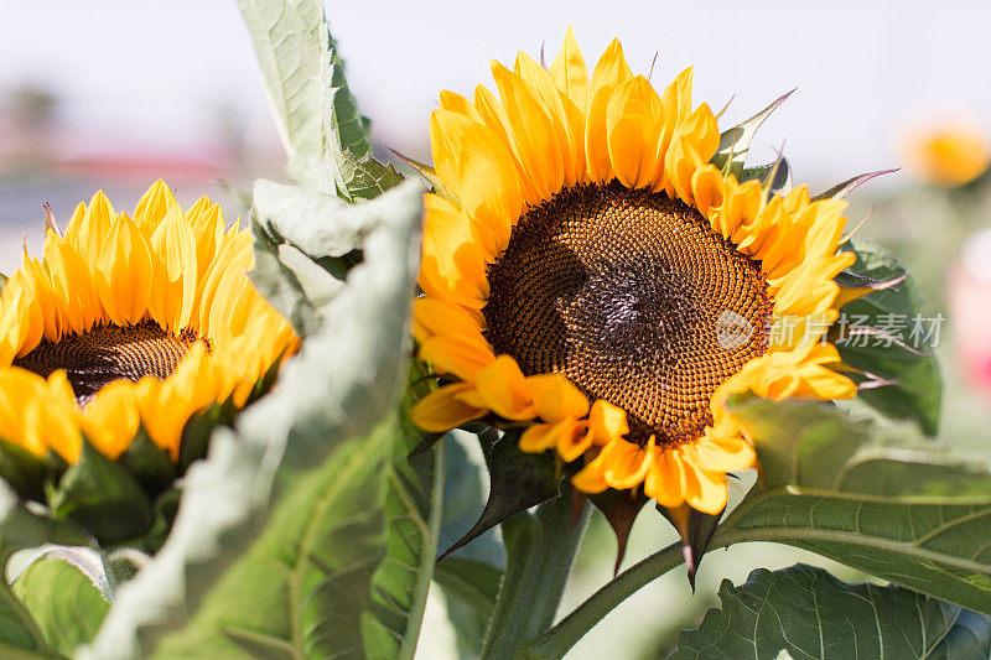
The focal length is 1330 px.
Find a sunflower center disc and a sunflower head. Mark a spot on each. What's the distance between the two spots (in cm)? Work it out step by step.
Sunflower center disc: at (628, 306), depth ≈ 39.9 cm
Sunflower head: at (617, 279), depth ≈ 40.7 cm
Gap across the image ≈ 0.9 cm
Depth gap = 40.7 − 39.9 = 0.8 cm
Straight-line distance = √(gap across the image² + depth gap²) = √(0.9² + 0.8²) = 1.2 cm
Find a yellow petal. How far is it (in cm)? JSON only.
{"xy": [572, 98], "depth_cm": 40.4}
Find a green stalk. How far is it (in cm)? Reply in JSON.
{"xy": [601, 604], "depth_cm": 38.2}
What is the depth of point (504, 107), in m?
0.392
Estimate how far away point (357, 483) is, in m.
0.286
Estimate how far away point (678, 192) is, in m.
0.410
